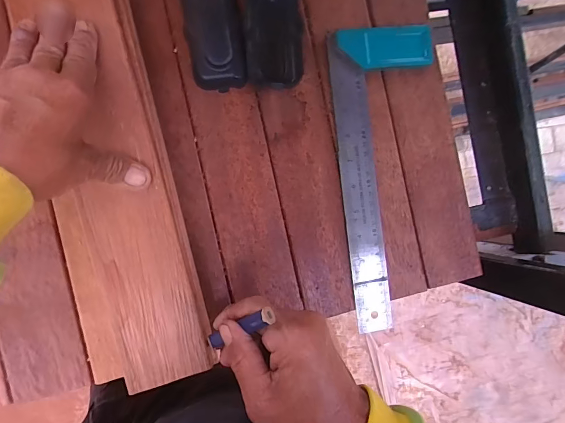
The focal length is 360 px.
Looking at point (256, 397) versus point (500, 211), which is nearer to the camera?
point (256, 397)

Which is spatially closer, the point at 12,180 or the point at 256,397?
the point at 12,180

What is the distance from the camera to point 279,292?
35.2 cm

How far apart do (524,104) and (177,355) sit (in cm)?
40.8

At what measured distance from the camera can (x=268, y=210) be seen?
0.352m

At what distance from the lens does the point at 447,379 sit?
4.351 feet

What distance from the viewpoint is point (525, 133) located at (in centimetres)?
37.5

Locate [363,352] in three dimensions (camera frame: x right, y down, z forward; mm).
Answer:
(274, 480, 1223)

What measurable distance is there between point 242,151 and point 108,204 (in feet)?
0.427

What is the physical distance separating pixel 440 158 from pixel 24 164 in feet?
1.169

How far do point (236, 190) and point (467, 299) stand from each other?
128.6 cm

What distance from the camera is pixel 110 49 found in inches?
10.74

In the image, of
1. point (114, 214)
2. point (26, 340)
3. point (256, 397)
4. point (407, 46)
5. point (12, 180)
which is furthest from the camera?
point (407, 46)

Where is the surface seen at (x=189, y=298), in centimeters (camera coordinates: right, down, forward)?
(-7.3, 6.8, 28.3)

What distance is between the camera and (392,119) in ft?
1.221

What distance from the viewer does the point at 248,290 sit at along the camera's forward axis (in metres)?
0.347

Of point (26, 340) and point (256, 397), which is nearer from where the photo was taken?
point (256, 397)

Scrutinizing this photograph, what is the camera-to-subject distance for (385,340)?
1.243m

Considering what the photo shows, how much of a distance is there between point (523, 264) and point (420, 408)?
3.696ft

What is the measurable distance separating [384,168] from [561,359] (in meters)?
1.641

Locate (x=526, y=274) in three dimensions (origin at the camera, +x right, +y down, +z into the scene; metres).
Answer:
(0.266, 0.068, 0.392)

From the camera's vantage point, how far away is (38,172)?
18.8 centimetres

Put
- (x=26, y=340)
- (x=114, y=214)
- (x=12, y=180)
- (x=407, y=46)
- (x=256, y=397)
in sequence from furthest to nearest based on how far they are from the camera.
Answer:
(x=407, y=46) → (x=26, y=340) → (x=114, y=214) → (x=256, y=397) → (x=12, y=180)
